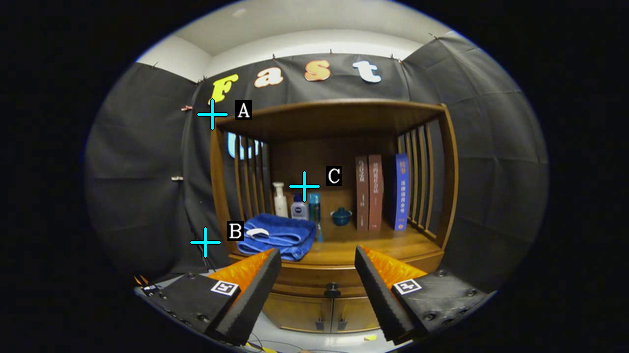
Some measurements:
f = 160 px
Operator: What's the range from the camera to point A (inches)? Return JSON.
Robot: {"answer_in": 37.3}
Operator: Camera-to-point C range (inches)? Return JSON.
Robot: {"answer_in": 25.7}
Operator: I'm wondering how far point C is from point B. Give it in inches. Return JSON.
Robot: {"answer_in": 43.1}
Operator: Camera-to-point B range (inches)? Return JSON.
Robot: {"answer_in": 39.7}
